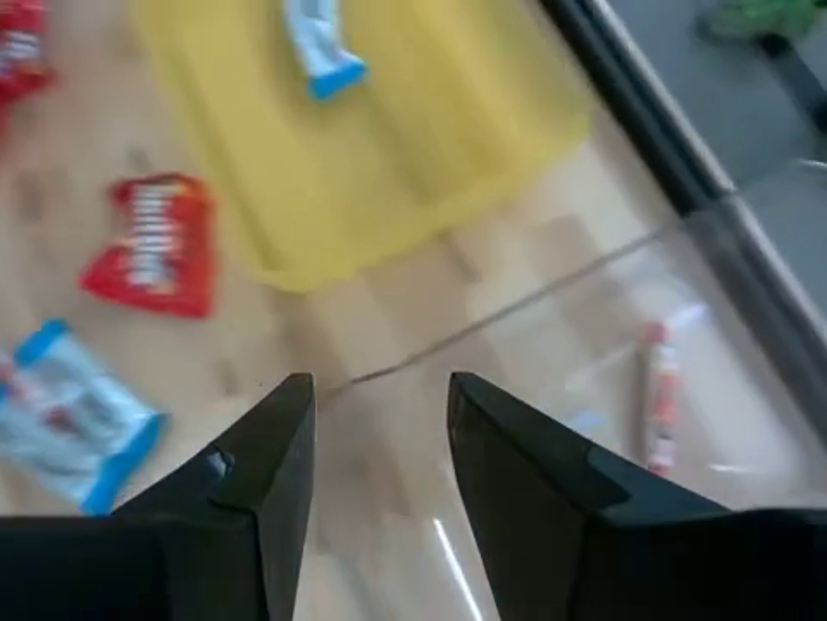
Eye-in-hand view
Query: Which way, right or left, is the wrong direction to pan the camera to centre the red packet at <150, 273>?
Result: Right
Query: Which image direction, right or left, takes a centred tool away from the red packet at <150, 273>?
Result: Right
